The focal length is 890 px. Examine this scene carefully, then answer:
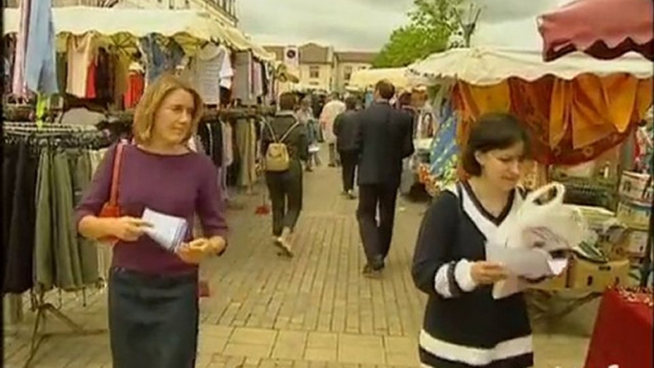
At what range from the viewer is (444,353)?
2.85 meters

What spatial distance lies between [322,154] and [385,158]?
17.3m

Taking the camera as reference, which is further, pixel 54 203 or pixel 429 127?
pixel 429 127

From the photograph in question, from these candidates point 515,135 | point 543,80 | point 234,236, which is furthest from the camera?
point 234,236

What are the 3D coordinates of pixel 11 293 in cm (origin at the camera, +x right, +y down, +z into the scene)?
(-180, 62, 512)

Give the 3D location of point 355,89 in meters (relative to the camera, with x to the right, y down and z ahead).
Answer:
(0.85, -2.88, 27.19)

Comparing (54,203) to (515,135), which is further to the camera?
(54,203)

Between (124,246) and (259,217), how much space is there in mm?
8361

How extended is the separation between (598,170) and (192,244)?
512cm

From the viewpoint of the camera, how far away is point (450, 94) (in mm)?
7676

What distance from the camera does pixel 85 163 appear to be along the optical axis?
5133mm

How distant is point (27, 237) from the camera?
494cm

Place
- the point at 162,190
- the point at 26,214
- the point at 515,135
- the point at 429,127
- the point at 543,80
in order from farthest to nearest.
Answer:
1. the point at 429,127
2. the point at 543,80
3. the point at 26,214
4. the point at 162,190
5. the point at 515,135

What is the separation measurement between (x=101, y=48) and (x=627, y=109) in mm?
4821

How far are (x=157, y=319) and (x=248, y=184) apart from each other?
9.60m

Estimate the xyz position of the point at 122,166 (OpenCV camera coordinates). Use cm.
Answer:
(-74, -6, 323)

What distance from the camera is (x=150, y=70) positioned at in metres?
8.05

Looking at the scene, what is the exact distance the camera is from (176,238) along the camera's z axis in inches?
124

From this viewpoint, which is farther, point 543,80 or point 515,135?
point 543,80

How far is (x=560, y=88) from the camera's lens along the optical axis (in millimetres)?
6484

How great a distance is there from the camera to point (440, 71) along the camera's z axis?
693 centimetres

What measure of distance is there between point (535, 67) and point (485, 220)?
3655 millimetres

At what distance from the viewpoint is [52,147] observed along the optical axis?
5004 mm
